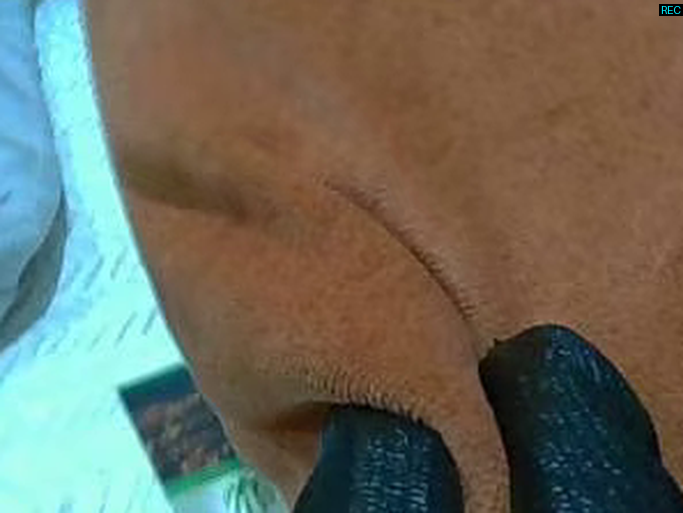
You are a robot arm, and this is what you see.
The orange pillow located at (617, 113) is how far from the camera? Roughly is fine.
5 in.
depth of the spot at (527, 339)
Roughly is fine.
3 in.
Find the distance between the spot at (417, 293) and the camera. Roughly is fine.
4 in.
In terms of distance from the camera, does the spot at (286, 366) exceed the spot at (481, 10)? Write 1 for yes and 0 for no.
0
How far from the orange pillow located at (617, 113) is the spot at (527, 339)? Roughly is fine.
2 in.
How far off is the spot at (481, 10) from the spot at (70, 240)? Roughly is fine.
22 in.
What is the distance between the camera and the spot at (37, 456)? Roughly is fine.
20 in.
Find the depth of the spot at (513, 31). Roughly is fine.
5 in.
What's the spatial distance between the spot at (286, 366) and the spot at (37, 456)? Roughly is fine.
18 in.
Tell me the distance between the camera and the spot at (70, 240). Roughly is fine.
26 in.
